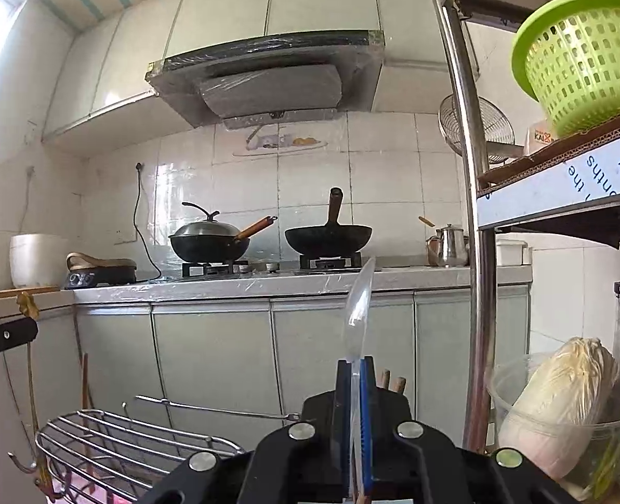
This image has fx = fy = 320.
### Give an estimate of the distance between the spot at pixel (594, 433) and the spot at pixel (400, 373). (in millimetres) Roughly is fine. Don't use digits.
six hundred forty-six millimetres

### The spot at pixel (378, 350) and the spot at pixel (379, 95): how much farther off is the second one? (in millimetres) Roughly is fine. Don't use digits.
four hundred thirty-eight millimetres

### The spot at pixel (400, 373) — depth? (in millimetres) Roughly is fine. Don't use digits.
eight hundred thirty millimetres

